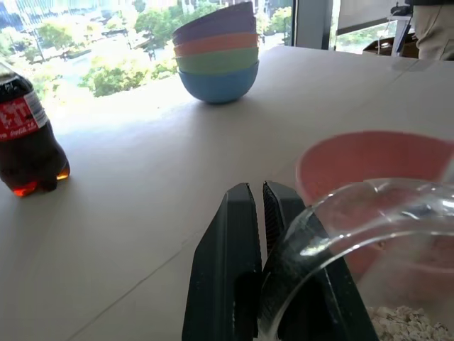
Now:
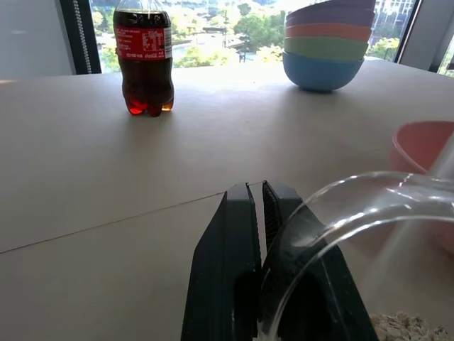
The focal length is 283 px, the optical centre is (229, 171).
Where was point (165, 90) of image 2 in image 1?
[51, 160]
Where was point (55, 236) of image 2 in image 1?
out of view
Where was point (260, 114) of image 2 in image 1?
[168, 150]
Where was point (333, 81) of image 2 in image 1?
[237, 90]
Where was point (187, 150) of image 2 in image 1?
[90, 232]
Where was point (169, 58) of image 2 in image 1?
[45, 125]
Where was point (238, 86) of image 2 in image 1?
[143, 114]
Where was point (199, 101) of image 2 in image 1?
[101, 149]
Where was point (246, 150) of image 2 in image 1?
[155, 213]
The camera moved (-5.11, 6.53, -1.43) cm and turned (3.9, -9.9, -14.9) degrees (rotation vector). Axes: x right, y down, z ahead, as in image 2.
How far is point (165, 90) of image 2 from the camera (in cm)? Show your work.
In image 1: (51, 160)
Lens distortion: small
Corrected for the turn = (51, 160) rotated by (-3.9, 9.9, 14.9) degrees = (119, 144)
Parallax in y = 144 − 90 = 54 px
Pixels from centre = 144 − 171 = -27 px
Depth = (focal length × move down − pixels from centre × move ahead) / parallax = (283 × 6.53 − (-27) × (-1.43)) / 54 = (1847.99 − 38.61) / 54 = 1809.38 / 54 = 33.5 cm
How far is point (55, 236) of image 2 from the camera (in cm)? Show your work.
In image 1: out of view, so can't triangulate
Estimated depth ≈ 17.0 cm
